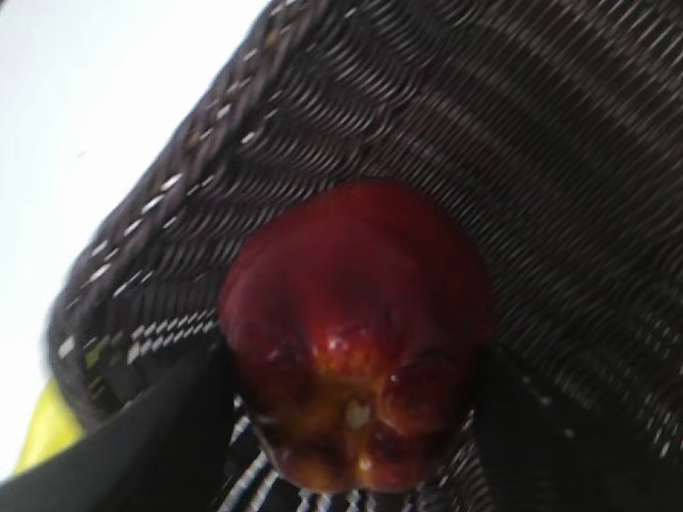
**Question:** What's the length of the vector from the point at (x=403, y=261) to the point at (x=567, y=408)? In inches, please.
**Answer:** 1.5 in

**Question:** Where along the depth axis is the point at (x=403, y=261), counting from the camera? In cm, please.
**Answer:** Estimated at 10.8 cm.

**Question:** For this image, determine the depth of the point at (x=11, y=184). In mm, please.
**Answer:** The point at (x=11, y=184) sits about 270 mm away.

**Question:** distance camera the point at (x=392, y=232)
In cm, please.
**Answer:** The point at (x=392, y=232) sits about 11.3 cm away.

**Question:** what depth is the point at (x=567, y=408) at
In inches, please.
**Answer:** About 3.4 in.

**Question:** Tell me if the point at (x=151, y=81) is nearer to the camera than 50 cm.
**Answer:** Yes

